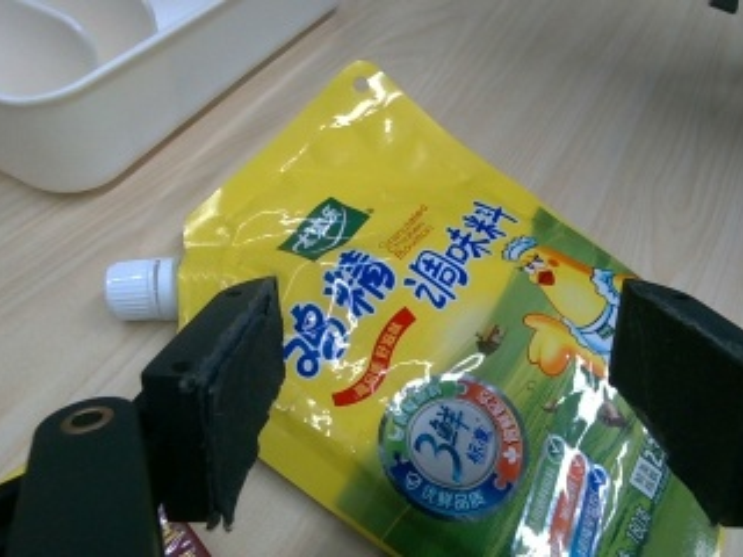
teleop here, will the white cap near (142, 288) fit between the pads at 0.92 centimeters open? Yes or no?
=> no
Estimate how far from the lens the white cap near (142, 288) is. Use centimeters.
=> 16.0 centimeters
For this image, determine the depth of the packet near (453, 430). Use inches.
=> 5.8 inches
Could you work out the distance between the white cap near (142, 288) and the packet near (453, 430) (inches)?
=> 4.2 inches
